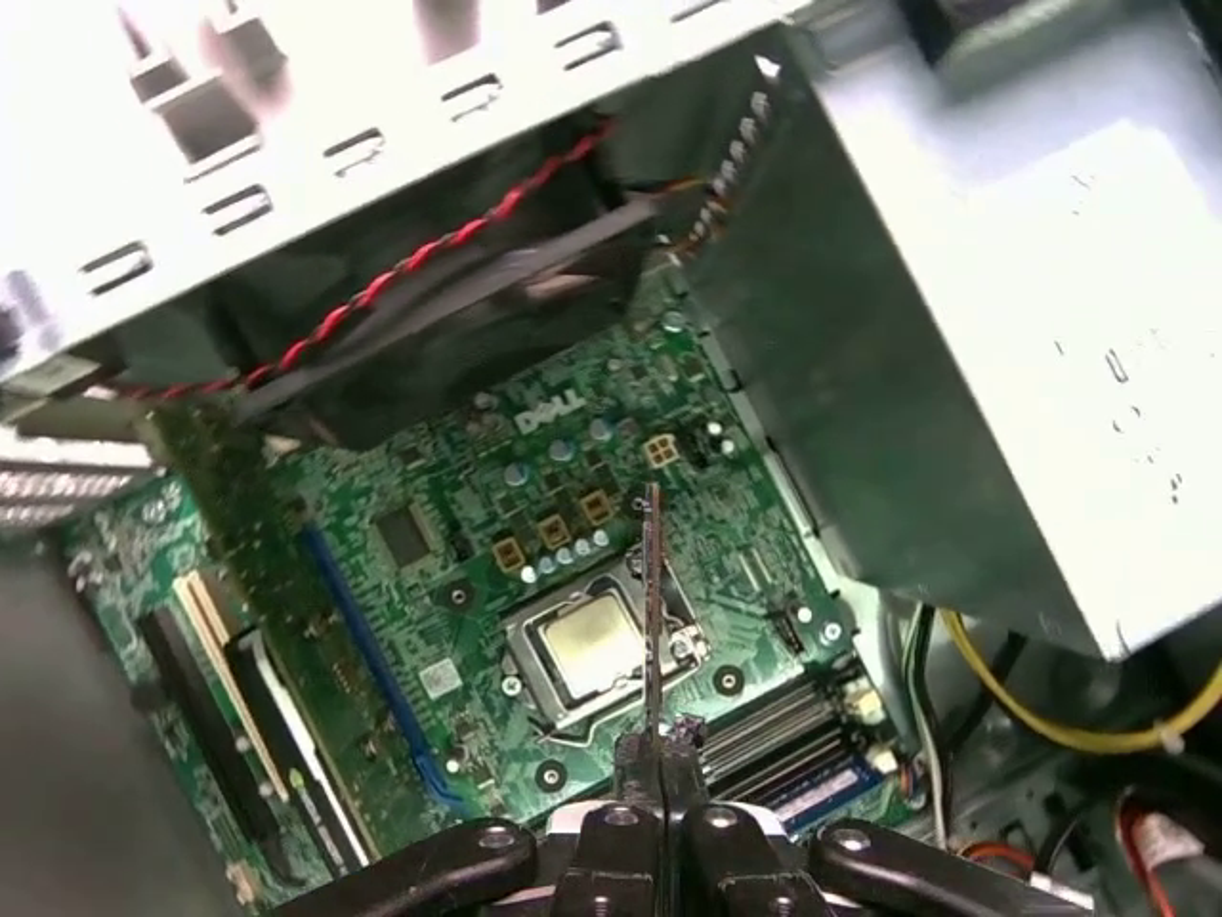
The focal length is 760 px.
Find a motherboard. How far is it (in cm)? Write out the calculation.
Position in the image: (379, 644)
Edges: (155, 723), (803, 538)
Apparent span = √((803 - 155)² + (723 - 538)²) = 674 px
Physical span ≈ 24.8 cm
Distance from the camera = focal length × physical span / apparent span = 760 × 24.8 / 674 = 28.0 cm
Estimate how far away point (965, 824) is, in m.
0.293
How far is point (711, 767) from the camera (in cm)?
27.9
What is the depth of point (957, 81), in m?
0.150
